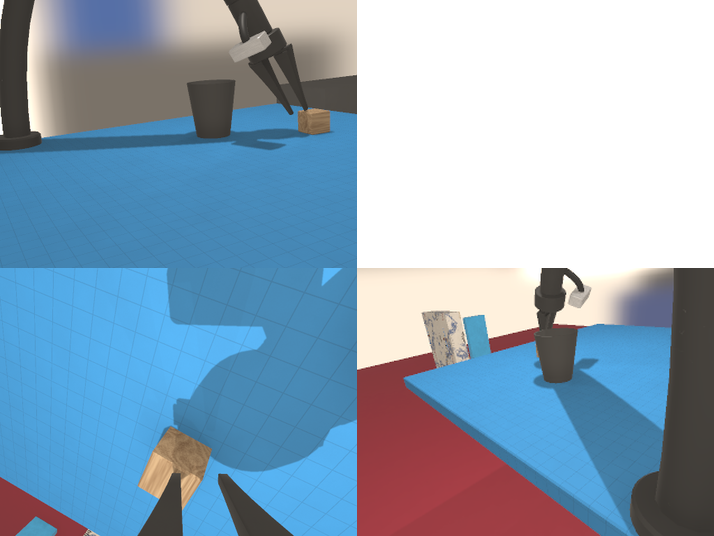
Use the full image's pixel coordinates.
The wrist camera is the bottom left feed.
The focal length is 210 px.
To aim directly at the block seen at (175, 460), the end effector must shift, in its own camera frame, up.
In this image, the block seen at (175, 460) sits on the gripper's left.
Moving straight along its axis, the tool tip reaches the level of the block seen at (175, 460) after 0.5 cm.
